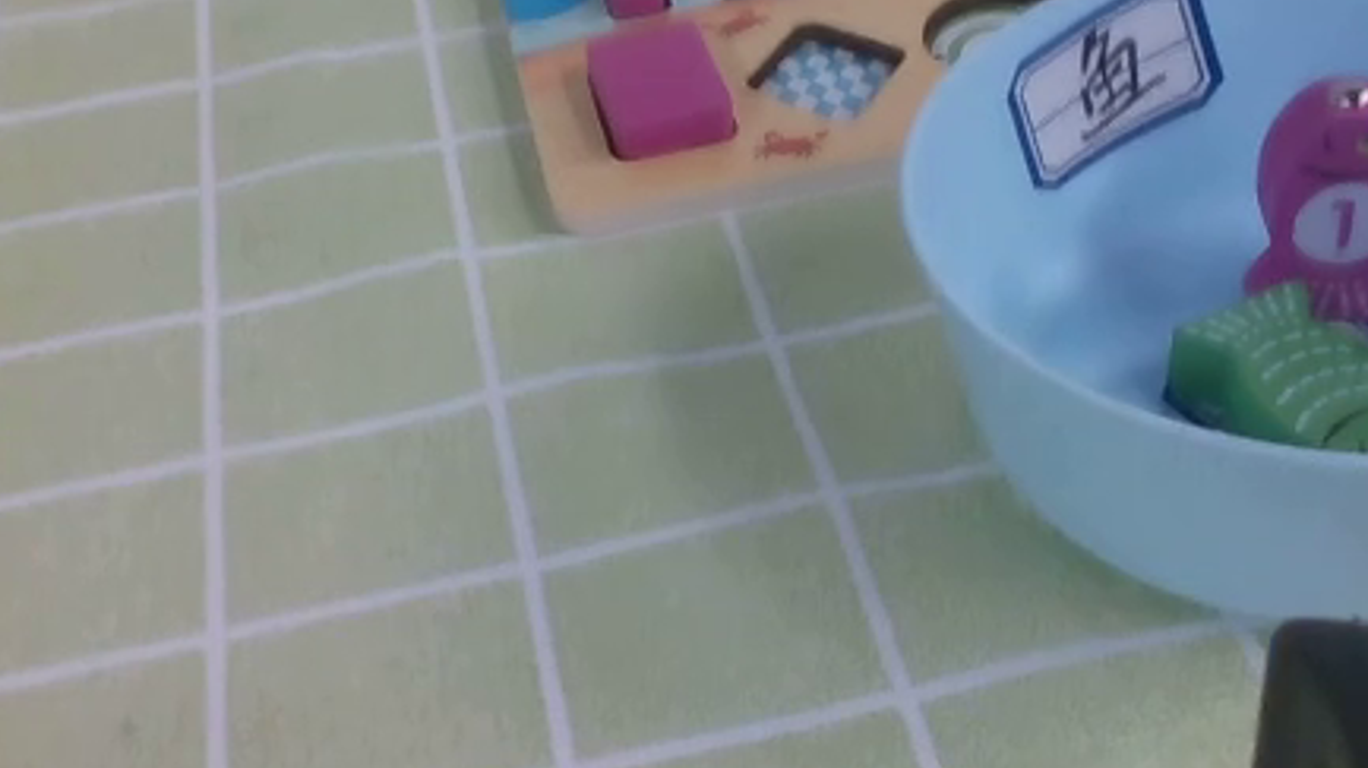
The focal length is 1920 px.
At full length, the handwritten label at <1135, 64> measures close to four centimetres.
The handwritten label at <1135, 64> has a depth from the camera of thirty-two centimetres.
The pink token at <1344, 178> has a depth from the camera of twenty-nine centimetres.
